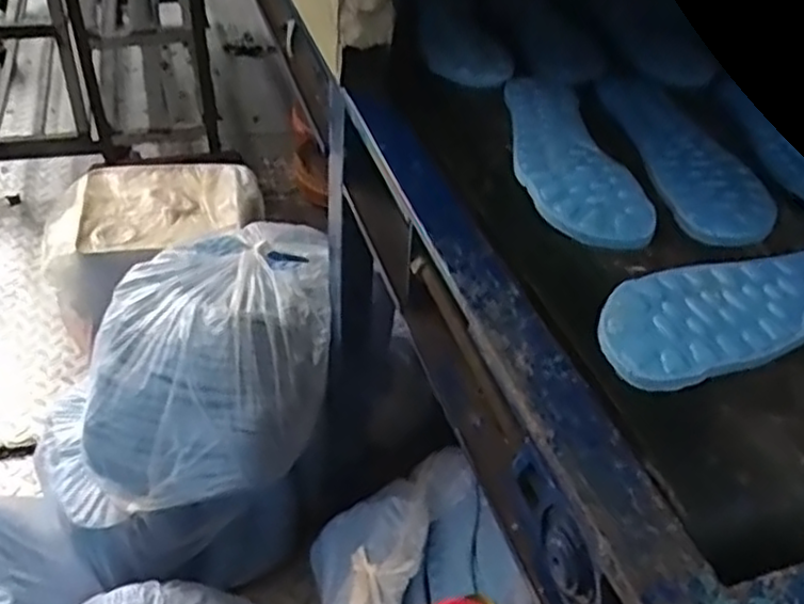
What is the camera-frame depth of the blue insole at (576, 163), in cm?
60.7
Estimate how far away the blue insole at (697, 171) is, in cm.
63.4
